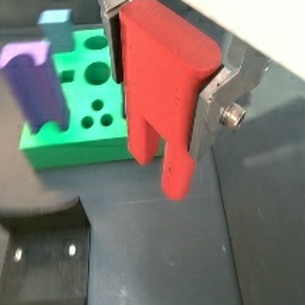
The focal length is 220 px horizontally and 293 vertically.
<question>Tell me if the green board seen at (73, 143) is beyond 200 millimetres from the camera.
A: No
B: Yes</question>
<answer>B</answer>
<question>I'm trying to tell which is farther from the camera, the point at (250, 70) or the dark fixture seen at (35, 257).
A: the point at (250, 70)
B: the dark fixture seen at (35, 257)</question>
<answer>B</answer>
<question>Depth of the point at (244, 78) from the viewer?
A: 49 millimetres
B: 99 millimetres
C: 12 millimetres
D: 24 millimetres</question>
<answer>B</answer>
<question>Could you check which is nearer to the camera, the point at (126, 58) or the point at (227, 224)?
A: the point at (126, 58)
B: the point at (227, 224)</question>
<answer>A</answer>
